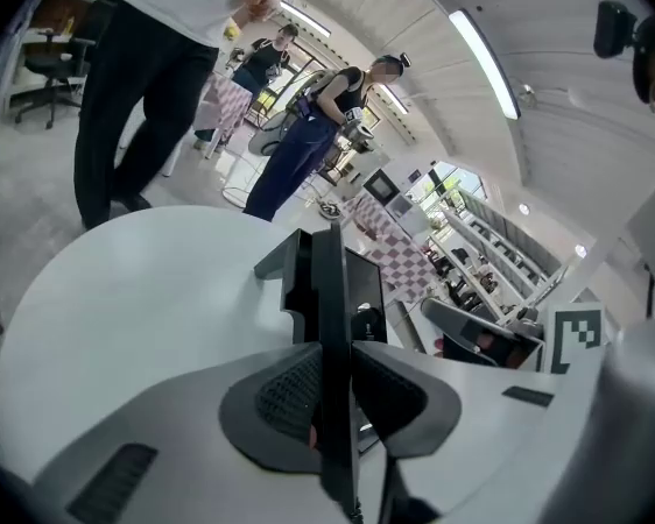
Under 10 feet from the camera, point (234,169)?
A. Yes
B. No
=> A
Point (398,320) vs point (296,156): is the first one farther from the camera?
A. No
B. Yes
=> B
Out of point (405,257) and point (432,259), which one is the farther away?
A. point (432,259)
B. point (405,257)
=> A
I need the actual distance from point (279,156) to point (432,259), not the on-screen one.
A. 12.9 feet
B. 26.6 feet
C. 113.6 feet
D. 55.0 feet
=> A
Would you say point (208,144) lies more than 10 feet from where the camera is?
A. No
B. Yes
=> A
